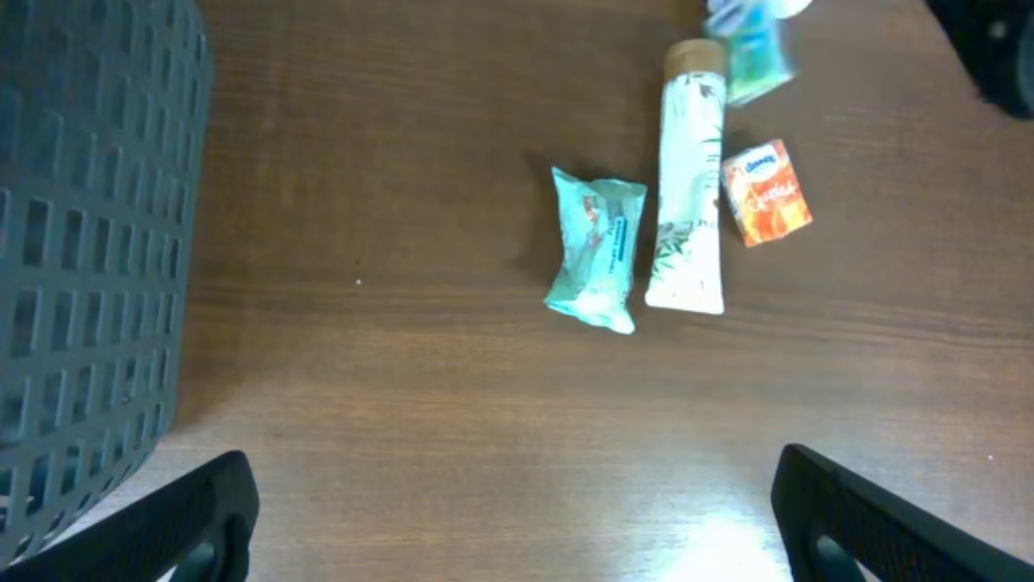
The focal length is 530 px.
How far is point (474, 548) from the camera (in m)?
0.41
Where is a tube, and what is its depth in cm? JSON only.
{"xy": [684, 290], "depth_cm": 40.1}
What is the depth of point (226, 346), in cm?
39.3
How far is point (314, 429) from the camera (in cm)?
40.0
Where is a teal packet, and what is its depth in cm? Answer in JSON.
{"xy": [601, 204], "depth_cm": 38.8}
